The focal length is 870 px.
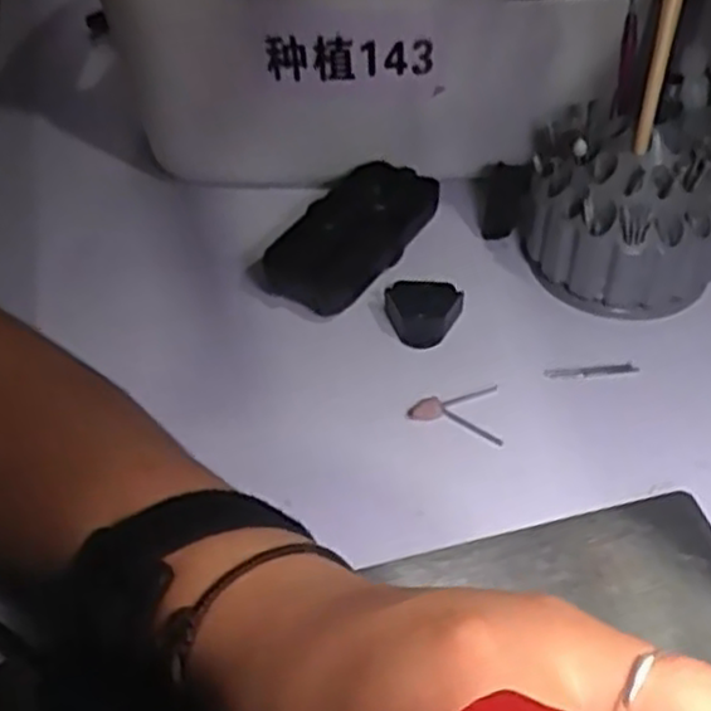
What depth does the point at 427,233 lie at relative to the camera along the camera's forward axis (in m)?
0.481

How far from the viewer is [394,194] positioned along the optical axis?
496 millimetres

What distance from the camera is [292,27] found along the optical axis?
44.7cm

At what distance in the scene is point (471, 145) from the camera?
0.498 metres

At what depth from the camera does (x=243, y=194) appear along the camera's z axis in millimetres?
526

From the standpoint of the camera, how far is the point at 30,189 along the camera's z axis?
1.761 ft

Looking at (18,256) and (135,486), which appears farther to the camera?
(18,256)

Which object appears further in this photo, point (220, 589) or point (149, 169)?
point (149, 169)

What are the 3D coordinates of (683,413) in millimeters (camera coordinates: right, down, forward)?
(154, 27, 393)

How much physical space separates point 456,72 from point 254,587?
0.319 meters

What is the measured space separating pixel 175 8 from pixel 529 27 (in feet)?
0.576

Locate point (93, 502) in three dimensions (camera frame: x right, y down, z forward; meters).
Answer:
(-0.080, 0.046, 0.278)

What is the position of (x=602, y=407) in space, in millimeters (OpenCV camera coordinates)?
(117, 24, 402)

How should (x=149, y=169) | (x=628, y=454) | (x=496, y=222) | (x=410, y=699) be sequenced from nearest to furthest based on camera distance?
(x=410, y=699) → (x=628, y=454) → (x=496, y=222) → (x=149, y=169)

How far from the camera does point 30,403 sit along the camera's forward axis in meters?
0.326

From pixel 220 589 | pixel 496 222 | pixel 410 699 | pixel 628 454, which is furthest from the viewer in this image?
pixel 496 222

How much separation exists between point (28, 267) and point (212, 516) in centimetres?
27.7

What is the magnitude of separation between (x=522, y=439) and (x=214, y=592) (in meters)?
0.188

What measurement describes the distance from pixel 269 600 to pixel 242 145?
34.2 centimetres

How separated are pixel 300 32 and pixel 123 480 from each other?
0.262 meters

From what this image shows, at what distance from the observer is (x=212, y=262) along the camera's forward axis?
0.486 metres

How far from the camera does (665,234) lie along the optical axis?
1.344 feet

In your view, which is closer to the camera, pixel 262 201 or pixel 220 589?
pixel 220 589
